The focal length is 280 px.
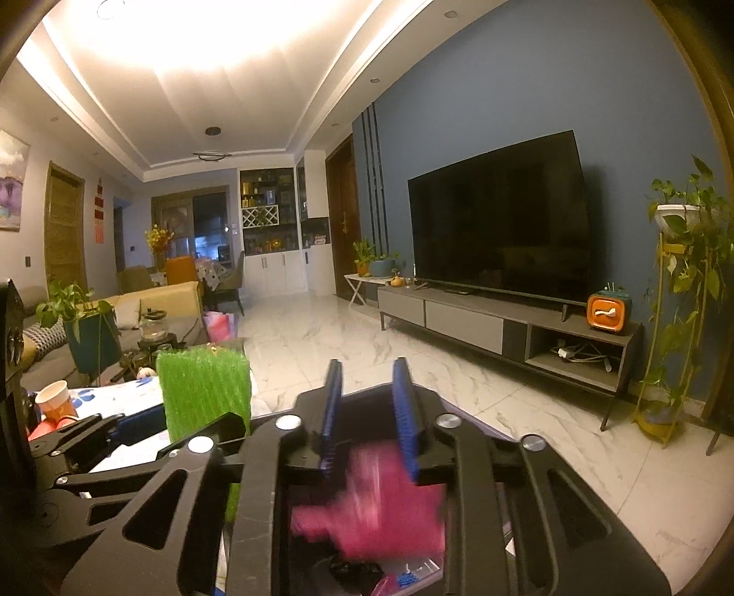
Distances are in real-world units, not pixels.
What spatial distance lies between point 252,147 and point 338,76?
234.3 cm

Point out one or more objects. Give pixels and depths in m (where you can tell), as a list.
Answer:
- potted plant stand (679, 321)
- blurred pink plastic bag (372, 509)
- TV stand (505, 330): 1.253 m

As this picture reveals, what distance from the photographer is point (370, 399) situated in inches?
12.42

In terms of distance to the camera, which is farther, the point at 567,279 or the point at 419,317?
the point at 419,317

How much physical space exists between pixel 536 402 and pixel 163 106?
4181 mm

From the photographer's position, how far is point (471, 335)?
1.476 m

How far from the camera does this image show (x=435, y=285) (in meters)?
2.198

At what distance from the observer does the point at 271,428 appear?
0.226ft

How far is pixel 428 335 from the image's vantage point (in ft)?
7.216

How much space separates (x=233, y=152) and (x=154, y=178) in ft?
5.035

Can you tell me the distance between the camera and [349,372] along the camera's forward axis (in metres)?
1.724

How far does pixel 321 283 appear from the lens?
15.401 ft

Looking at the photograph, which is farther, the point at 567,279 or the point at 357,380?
the point at 357,380

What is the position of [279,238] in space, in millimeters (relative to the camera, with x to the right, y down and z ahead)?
(-1556, -1117, 4864)

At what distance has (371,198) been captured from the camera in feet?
10.293

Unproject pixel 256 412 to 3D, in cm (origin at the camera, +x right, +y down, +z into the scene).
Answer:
(-16.8, 17.1, 38.9)

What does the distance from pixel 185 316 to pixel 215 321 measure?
29.4cm

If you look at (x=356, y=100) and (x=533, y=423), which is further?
(x=356, y=100)
